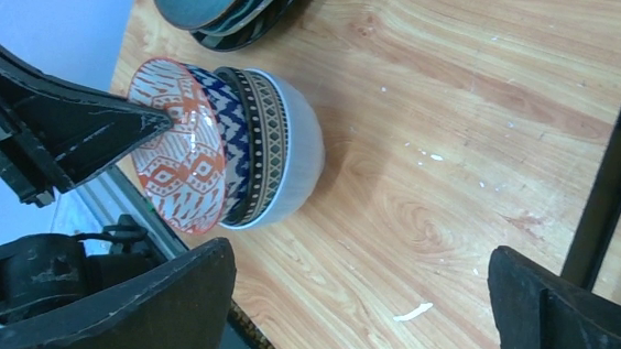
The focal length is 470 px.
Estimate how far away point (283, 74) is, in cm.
42.0
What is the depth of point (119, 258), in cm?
49.9
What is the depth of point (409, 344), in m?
0.323
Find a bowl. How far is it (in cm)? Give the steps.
Position in the image: (180, 163)
Opposite edges: (173, 61), (183, 231)
Size in pixels = sqrt((183 - 173)^2 + (231 - 61)^2) = 170 px
Physical size ≈ 11.3 cm
Distance from the camera = focal length * physical size / size in pixels = 470 * 11.3 / 170 = 31.2 cm
